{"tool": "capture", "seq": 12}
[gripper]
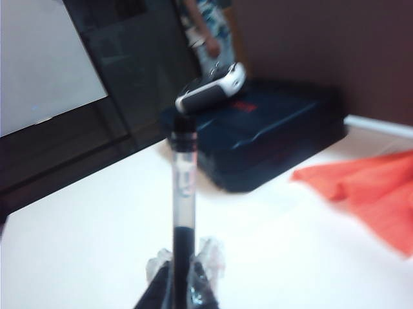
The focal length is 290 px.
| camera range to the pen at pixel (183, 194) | 0.1 m. |
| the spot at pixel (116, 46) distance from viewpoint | 2.4 m. |
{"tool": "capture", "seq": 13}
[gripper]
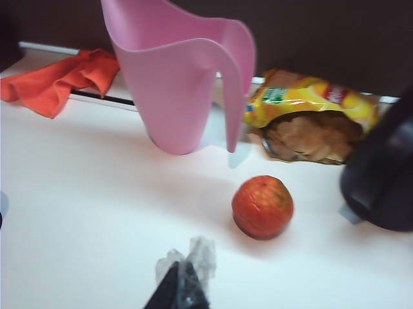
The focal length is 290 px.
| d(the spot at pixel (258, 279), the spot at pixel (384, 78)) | 0.4 m. |
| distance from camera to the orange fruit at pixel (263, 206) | 0.3 m. |
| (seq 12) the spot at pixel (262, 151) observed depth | 0.5 m. |
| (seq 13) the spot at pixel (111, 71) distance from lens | 0.6 m. |
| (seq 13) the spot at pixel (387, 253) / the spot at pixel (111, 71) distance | 0.6 m. |
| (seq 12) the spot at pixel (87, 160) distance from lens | 2.4 m. |
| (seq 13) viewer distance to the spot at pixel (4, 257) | 0.4 m. |
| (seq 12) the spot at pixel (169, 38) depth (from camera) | 2.5 m. |
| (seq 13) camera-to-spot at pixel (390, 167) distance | 0.3 m. |
